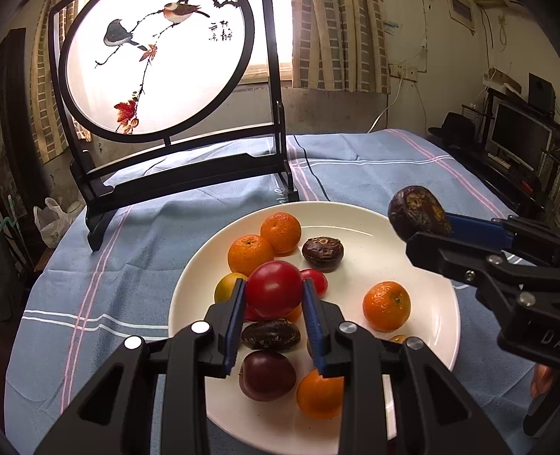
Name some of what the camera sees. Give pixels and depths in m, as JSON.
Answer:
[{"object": "white plate", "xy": [374, 249], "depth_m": 0.236}, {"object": "painted screen", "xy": [156, 63], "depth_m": 0.210}, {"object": "blue-clothed bench", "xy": [138, 246], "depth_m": 0.268}, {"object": "red tomato", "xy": [273, 289], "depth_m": 0.103}]

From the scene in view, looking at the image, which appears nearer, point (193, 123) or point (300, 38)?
point (193, 123)

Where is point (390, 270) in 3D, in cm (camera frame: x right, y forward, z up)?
(11.7, 21.5, -4.5)

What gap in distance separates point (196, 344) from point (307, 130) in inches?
42.08

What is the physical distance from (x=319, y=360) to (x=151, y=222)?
33.1 cm

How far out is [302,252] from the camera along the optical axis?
0.750ft

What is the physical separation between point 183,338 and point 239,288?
0.136 feet

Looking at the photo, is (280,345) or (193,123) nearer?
(280,345)

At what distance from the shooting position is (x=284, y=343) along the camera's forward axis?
0.134m

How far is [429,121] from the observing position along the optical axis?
3.157 feet

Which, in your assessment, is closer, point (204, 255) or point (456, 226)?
point (456, 226)

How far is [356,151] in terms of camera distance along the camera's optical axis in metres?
0.471

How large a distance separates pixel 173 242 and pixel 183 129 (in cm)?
16.4

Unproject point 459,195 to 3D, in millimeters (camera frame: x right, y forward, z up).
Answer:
(340, 320, 62)

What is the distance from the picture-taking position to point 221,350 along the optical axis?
0.069 metres

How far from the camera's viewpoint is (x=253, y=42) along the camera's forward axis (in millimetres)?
234

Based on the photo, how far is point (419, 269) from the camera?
197 mm

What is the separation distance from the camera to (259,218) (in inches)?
10.09
